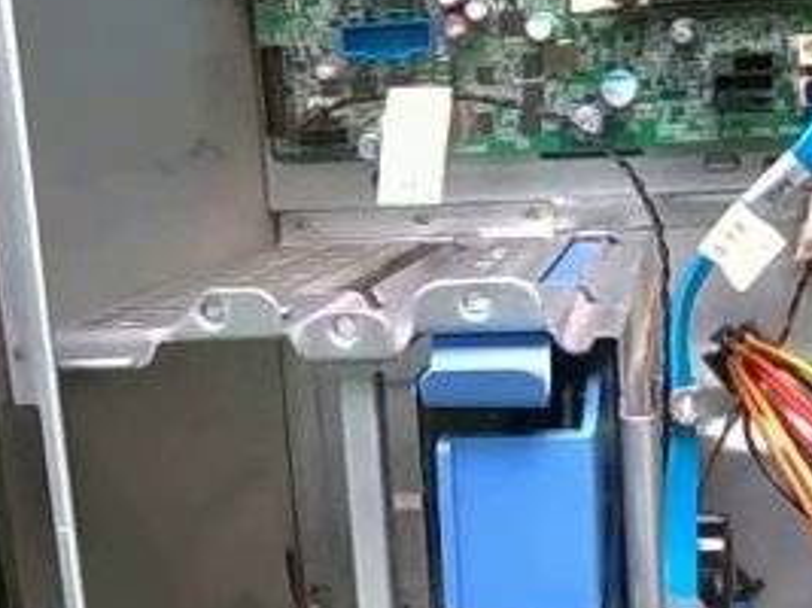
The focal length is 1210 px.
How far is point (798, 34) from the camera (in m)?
0.28
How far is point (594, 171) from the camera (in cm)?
30.3
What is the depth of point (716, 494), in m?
0.32
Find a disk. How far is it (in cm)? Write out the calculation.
Position in the image: (518, 494)
Edge pixels: (439, 525), (600, 525)
Apparent size = 600 - 439 = 161 px
Real size ~ 2.2 cm
Depth = focal length * real size / apparent size = 1210 * 2.2 / 161 = 16.5 cm
